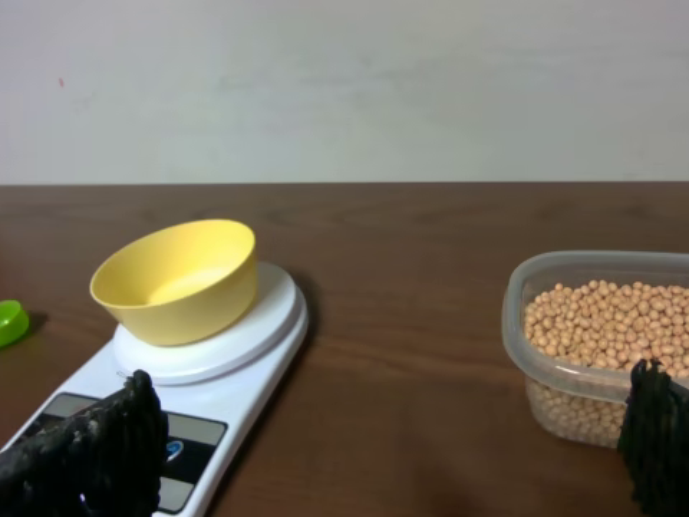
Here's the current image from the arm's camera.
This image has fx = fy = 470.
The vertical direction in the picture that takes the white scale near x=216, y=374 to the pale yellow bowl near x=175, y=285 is up.
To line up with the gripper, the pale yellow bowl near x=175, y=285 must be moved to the right in this image.
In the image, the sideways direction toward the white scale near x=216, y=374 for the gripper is left.
